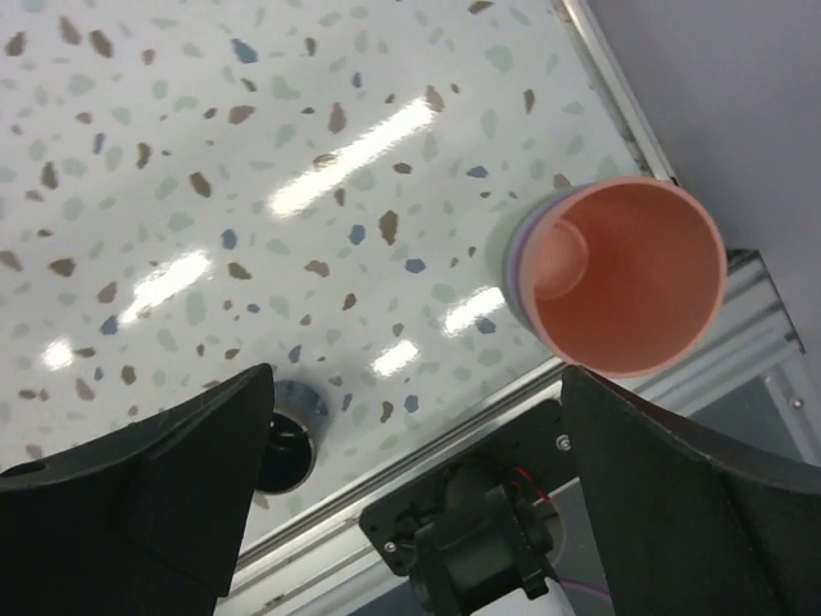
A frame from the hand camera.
For the fingertips to be even with the salmon-pink cup at column 622, row 270, the arm must advance 14 cm.
Seen from the wrist camera, the salmon-pink cup at column 622, row 270 is offset from the fingertips by 13 cm to the right.
